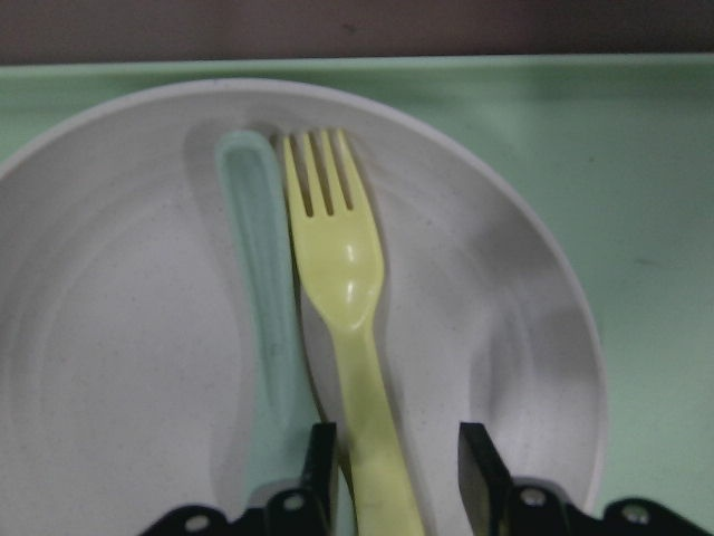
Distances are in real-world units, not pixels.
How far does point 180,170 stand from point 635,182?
14.2cm

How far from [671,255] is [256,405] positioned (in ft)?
0.473

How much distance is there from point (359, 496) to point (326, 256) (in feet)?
0.253

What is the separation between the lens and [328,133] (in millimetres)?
145

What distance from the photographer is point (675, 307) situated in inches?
6.85

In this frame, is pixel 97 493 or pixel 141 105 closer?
pixel 141 105

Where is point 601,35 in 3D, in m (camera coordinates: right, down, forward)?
(0.074, -0.071, 0.159)

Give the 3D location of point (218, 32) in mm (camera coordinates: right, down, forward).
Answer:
(-43, -69, 152)

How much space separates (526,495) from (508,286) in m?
0.064

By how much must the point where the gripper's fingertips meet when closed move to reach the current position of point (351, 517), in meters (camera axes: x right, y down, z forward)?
(-0.015, 0.022, 0.008)

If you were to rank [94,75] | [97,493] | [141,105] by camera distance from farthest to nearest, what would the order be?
[97,493] > [94,75] > [141,105]

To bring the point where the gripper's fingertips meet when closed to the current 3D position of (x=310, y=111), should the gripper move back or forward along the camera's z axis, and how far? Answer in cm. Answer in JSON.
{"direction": "back", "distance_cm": 2.1}

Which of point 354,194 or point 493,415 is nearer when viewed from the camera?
point 354,194

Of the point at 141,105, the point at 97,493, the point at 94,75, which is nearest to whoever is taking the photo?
the point at 141,105

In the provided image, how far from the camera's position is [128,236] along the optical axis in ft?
0.507

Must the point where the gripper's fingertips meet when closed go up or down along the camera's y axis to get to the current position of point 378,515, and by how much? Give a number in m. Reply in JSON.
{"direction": "down", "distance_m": 0.020}

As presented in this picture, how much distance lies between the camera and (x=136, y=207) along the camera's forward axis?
152mm

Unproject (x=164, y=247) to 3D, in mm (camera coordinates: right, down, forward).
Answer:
(-61, -5, 157)

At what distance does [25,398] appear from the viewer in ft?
0.522

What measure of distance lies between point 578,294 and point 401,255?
53mm

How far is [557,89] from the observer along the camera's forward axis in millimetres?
159

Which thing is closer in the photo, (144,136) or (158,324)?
(144,136)

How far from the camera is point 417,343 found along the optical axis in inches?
6.60

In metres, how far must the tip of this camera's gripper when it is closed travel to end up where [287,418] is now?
0.037

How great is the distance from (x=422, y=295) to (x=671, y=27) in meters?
0.114

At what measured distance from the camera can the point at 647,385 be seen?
17.8 centimetres

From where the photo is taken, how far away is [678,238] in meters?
0.170
